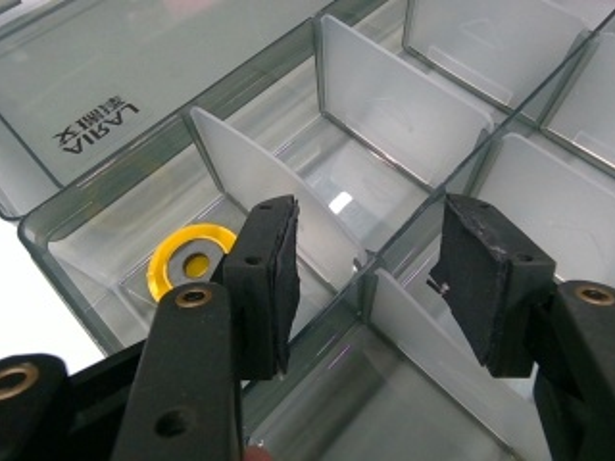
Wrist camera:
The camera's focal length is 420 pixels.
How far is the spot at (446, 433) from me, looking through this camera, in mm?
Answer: Approximately 107 mm.
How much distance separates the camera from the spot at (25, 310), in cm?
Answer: Approximately 13.6 cm.
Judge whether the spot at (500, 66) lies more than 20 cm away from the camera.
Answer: No.
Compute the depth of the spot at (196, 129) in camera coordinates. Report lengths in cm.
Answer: Approximately 11.6 cm.
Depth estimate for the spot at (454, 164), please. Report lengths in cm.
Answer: Approximately 12.3 cm.
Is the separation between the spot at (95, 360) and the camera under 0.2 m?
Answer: Yes.
